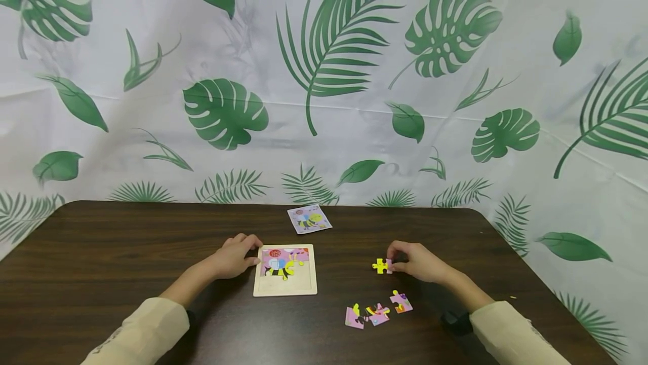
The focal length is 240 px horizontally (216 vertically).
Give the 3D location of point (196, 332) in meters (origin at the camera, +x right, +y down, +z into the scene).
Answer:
(-0.183, 0.242, 0.355)

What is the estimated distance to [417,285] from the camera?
18.39 inches

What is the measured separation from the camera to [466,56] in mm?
425

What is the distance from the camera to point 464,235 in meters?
0.598

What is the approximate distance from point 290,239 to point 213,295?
0.175m

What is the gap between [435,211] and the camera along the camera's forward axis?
66.9cm

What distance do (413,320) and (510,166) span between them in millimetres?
466

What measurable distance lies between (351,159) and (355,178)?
6.1 cm

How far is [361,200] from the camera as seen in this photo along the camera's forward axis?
24.59 inches

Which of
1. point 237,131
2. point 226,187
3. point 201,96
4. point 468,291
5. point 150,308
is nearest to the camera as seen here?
point 150,308

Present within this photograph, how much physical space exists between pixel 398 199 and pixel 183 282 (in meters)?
0.510

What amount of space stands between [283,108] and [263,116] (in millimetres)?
41

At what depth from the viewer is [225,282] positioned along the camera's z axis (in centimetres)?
42.0

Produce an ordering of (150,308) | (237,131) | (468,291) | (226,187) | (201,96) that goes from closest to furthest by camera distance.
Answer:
(150,308) < (468,291) < (201,96) < (237,131) < (226,187)

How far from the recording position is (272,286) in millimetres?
422

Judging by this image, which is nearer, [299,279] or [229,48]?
[229,48]

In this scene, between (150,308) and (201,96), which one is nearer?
(150,308)

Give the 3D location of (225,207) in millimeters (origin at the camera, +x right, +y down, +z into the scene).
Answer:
(-227, 63, 574)

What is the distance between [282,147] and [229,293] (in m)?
0.309

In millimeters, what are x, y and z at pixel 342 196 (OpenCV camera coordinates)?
(54, 38, 609)

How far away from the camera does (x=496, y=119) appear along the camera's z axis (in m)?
0.528

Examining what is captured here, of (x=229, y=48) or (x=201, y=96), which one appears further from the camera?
(x=201, y=96)

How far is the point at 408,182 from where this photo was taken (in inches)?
23.74
